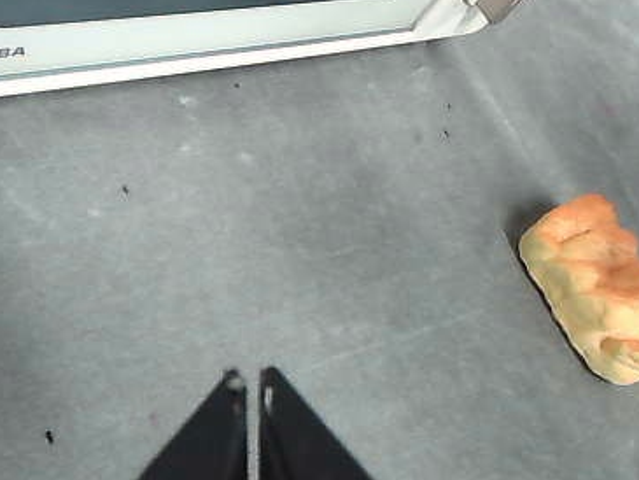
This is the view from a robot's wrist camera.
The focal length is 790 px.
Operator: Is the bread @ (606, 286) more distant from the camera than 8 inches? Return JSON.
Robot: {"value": true}
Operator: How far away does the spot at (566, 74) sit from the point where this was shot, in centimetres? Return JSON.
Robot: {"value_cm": 59.4}
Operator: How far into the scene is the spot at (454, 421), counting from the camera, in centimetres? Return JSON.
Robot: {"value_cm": 41.0}
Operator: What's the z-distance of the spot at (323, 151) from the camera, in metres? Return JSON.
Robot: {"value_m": 0.451}
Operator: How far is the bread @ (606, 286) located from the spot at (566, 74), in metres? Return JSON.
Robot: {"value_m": 0.207}
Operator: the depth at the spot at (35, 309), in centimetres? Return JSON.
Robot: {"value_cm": 33.4}
